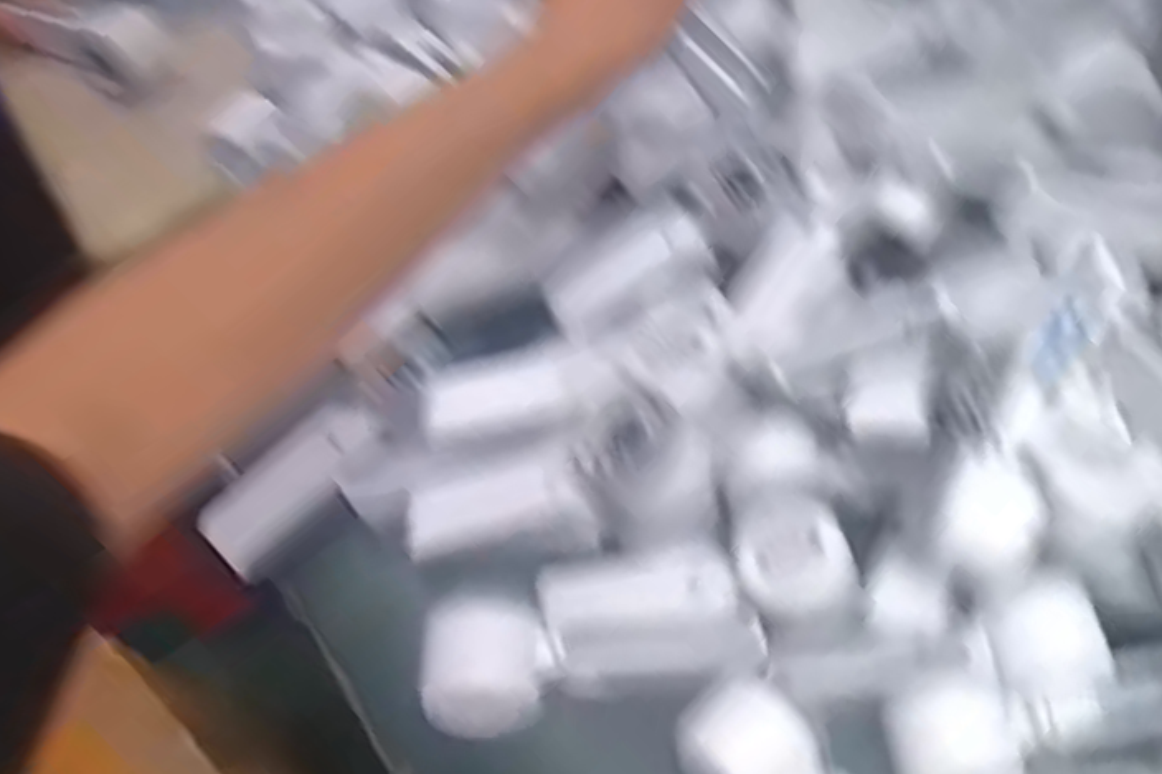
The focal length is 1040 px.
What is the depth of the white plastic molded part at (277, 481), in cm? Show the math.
Edge pixels: (219, 555), (375, 415)
Physical size: about 11.9 cm
Size in the image = sqrt((375 - 219)^2 + (555 - 415)^2) = 210 px
Depth = focal length * physical size / size in the image = 1040 * 11.9 / 210 = 58.9 cm
